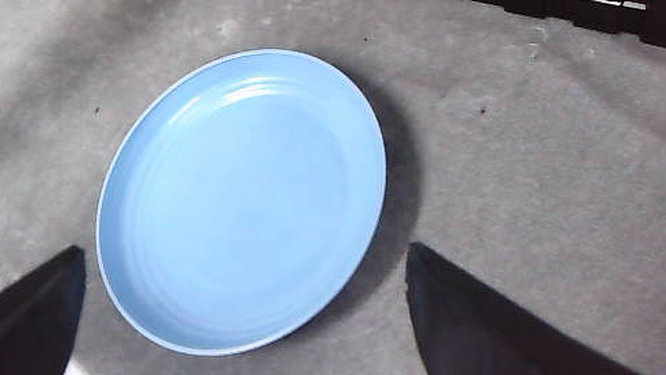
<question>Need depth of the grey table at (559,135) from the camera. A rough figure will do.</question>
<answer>13 inches</answer>
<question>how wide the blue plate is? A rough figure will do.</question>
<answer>8 inches</answer>
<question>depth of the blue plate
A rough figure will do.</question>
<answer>15 inches</answer>
